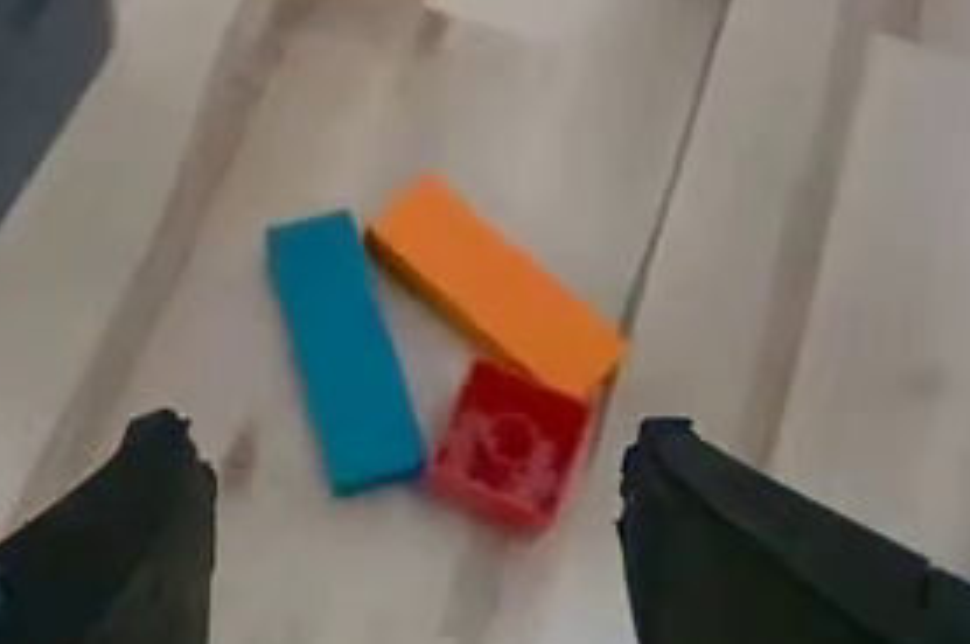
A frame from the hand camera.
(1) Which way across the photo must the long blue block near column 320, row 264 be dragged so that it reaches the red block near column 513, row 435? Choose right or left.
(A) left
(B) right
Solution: B
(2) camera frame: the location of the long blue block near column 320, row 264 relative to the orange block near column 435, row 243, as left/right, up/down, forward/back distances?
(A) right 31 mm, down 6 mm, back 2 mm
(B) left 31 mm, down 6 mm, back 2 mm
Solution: B
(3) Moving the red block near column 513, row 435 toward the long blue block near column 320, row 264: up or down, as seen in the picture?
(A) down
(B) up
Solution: B
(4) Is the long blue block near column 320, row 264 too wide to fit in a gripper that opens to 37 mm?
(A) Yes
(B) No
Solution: B
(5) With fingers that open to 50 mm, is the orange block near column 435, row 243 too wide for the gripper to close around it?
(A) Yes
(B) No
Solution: B
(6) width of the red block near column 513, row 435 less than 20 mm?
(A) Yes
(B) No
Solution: B
